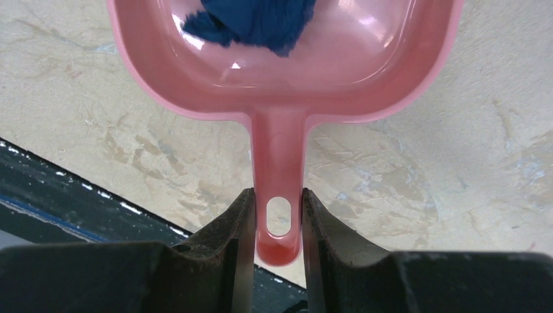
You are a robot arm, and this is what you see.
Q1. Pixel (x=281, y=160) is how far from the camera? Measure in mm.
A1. 135 millimetres.

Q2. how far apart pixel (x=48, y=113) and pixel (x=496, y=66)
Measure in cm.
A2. I get 27.4 centimetres.

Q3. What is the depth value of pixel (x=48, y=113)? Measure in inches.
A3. Somewhere near 7.3 inches.

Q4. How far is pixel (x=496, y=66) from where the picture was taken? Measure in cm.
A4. About 15.0 centimetres.

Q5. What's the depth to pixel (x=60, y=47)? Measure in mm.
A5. Close to 159 millimetres.

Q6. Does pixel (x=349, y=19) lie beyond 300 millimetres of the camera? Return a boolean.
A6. false

